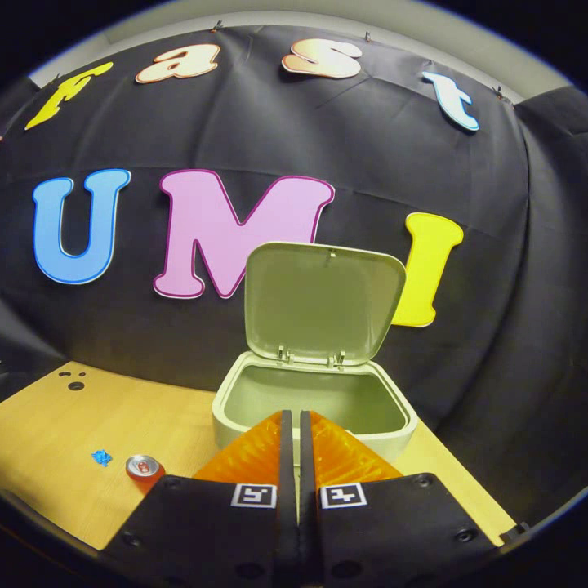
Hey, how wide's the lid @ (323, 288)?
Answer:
18.6 cm
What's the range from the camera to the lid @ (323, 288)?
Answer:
30.2 cm
